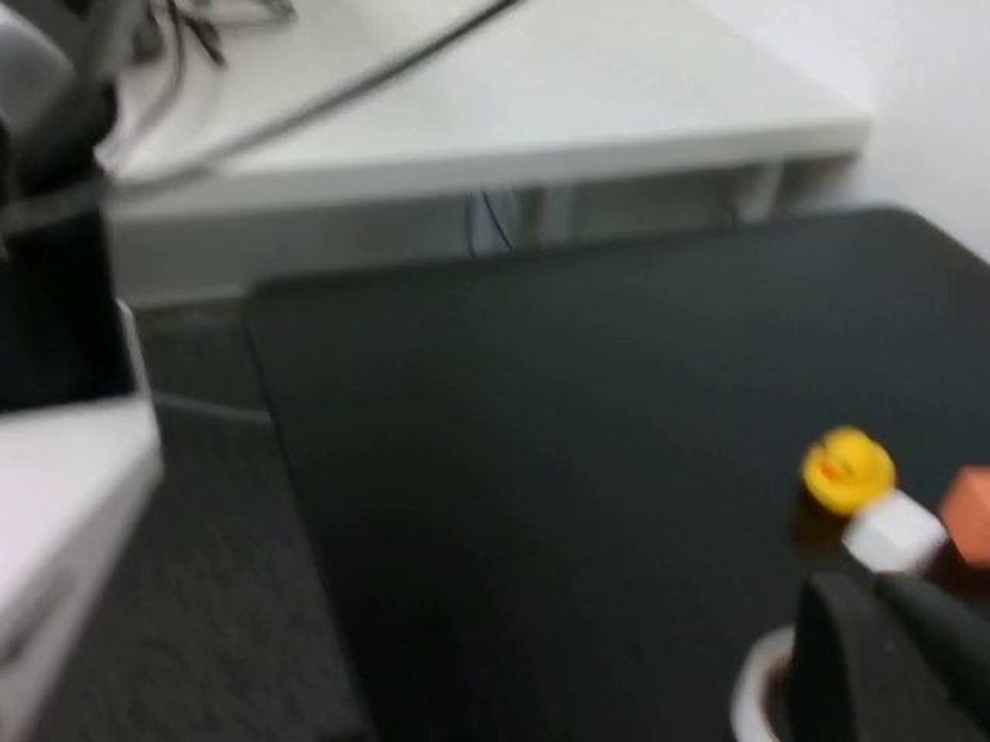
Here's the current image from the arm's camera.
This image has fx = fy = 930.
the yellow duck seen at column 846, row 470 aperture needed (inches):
1.7
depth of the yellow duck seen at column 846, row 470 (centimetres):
47.7
